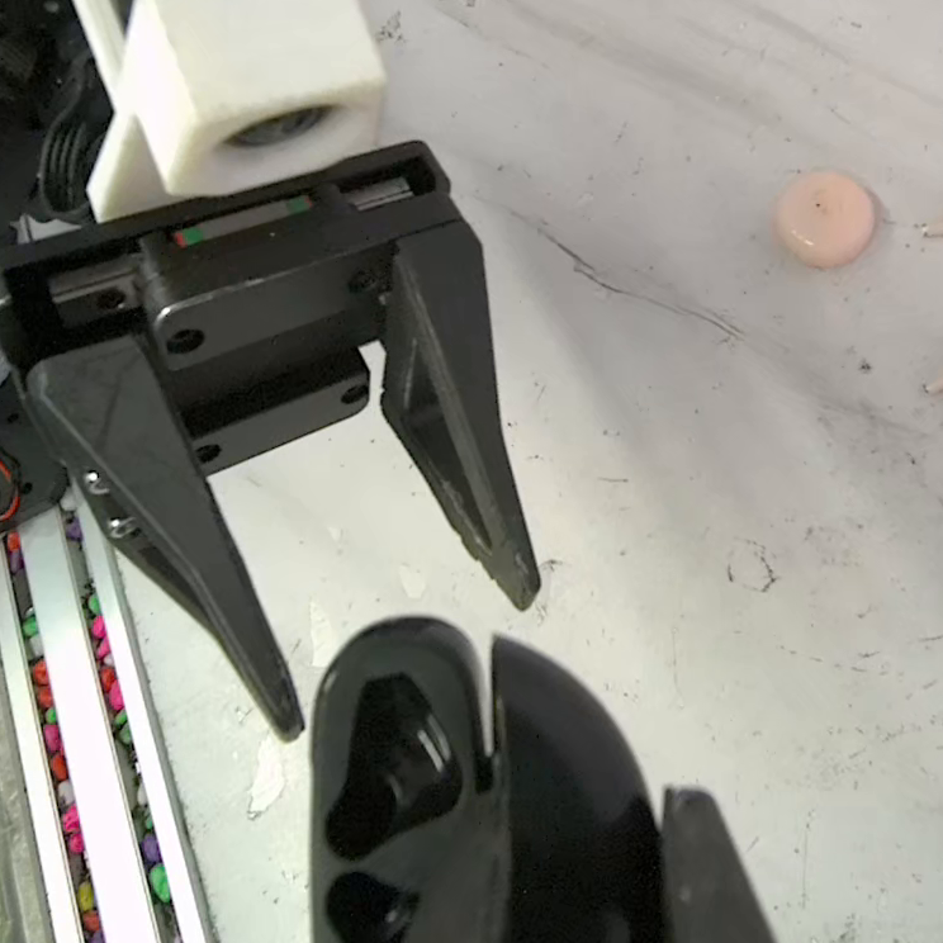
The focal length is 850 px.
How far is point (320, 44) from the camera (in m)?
0.12
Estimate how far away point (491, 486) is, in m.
0.19
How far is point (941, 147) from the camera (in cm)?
46.2
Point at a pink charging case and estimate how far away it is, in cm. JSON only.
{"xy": [825, 218], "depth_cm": 42.9}
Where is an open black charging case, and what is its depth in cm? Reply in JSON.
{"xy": [534, 867], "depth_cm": 8.6}
